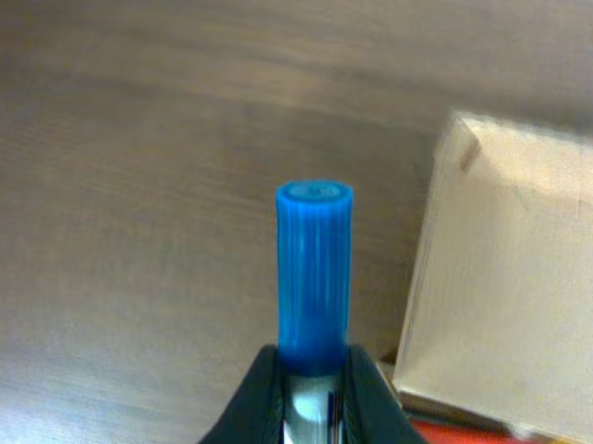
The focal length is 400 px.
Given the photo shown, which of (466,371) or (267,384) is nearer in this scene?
(267,384)

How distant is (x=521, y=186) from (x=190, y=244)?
0.782ft

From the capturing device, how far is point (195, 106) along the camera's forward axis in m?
0.344

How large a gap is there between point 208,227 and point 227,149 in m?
0.066

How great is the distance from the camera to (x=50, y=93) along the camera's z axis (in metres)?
0.365

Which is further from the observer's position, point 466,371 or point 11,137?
point 11,137

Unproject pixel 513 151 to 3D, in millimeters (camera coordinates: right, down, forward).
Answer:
(119, -39, 213)

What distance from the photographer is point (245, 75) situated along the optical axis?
0.343m

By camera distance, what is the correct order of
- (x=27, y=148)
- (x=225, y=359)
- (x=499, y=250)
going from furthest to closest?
(x=27, y=148)
(x=225, y=359)
(x=499, y=250)

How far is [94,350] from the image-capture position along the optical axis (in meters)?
0.318

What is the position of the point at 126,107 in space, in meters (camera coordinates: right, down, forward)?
(-0.146, -0.098, 0.352)

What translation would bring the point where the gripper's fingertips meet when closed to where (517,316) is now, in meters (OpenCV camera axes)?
(0.110, 0.015, 0.106)

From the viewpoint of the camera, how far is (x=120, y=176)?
0.341 m

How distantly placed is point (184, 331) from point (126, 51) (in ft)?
0.820

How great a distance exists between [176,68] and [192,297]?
0.648 feet

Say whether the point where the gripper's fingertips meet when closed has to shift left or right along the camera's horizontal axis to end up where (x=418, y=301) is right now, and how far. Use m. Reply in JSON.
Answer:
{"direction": "right", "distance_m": 0.060}

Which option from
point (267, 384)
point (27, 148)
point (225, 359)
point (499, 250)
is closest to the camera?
point (267, 384)

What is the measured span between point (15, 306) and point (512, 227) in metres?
0.371

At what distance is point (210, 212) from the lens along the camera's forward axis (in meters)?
0.325

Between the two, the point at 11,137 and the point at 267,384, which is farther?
the point at 11,137

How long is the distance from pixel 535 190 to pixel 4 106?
1.417 ft

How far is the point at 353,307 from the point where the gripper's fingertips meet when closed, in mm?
209

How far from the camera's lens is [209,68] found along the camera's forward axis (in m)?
0.349

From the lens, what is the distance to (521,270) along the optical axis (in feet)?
0.685

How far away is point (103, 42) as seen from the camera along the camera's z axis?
367 millimetres

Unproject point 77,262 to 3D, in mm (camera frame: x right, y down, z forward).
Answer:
(-177, 33, 332)

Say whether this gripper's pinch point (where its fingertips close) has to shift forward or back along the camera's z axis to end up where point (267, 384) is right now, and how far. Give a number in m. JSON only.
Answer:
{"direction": "back", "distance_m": 0.023}
